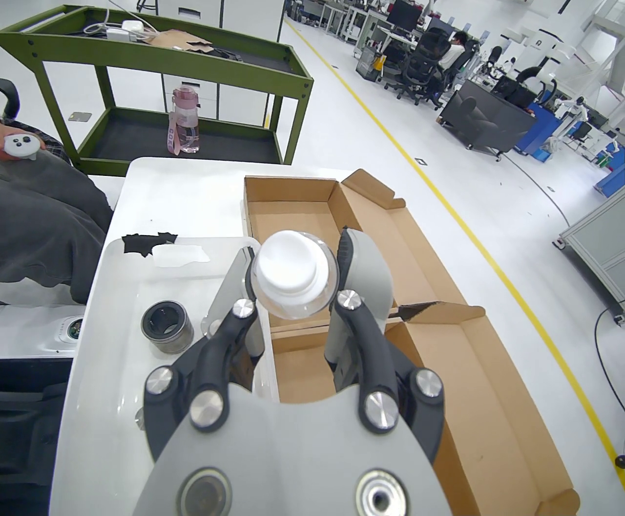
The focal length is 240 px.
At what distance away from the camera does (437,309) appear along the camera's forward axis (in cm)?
36.9

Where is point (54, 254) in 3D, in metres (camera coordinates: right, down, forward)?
(-0.524, 0.014, 0.455)

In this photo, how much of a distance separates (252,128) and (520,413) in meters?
1.203

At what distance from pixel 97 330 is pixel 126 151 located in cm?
78.7

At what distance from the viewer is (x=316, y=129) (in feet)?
7.204

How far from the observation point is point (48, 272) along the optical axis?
45.8 centimetres

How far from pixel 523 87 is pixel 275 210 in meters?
3.820

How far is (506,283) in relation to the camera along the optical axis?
154.2 cm

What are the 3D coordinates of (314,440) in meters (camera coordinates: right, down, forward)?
(0.002, 0.045, 0.052)

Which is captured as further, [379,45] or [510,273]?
[379,45]

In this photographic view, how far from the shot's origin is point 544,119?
3076 mm

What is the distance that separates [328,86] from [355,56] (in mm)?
2533

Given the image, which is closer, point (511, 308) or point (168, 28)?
point (168, 28)

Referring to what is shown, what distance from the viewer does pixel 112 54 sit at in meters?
0.474

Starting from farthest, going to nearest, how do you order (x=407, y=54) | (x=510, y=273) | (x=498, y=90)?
(x=407, y=54), (x=498, y=90), (x=510, y=273)

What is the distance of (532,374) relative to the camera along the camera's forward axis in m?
1.149

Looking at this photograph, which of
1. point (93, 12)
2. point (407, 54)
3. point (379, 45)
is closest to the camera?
point (93, 12)

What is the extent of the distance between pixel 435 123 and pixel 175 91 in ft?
12.513

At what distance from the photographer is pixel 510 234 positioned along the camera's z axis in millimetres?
1981

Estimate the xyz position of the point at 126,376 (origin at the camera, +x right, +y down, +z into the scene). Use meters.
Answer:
(-0.237, 0.170, 0.293)

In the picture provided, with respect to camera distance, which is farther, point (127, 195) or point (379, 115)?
point (379, 115)

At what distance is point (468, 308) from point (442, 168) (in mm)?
2455

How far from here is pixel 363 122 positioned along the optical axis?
2.578m
